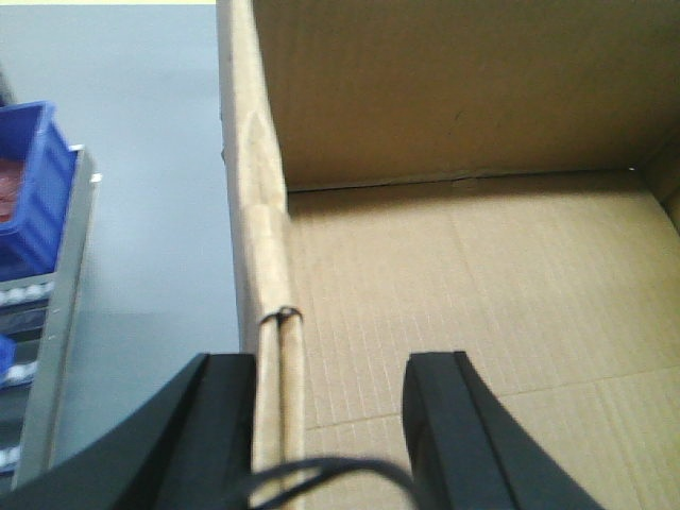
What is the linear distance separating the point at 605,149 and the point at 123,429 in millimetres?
372

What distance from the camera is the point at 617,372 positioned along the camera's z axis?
33.0cm

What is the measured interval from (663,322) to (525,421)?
0.128m

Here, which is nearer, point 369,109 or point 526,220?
point 369,109

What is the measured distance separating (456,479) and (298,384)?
3.5 centimetres

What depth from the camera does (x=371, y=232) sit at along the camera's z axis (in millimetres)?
362

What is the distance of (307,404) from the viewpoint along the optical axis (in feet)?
1.013

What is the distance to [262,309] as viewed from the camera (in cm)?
10.5

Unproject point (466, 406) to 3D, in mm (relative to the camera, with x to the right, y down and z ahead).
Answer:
(24, 31, 93)

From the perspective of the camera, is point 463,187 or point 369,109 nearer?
point 369,109

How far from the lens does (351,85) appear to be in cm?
28.0

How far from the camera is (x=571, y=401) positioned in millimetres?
306

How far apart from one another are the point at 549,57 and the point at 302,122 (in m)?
0.139

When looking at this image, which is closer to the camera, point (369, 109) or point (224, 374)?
point (224, 374)

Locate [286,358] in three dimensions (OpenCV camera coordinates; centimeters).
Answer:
(-0.8, 2.5, 10.2)

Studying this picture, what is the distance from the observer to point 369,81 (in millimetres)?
280

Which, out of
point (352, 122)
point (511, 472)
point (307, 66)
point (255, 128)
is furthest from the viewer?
point (352, 122)

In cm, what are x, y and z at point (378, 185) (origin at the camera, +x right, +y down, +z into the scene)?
(3.5, -3.2, 36.7)

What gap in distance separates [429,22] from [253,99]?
172 millimetres

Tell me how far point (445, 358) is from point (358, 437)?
0.209 metres

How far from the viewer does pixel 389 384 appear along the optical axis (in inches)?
12.18

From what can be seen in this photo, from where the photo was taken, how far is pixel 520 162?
1.204ft

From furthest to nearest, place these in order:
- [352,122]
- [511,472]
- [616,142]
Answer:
[616,142] → [352,122] → [511,472]
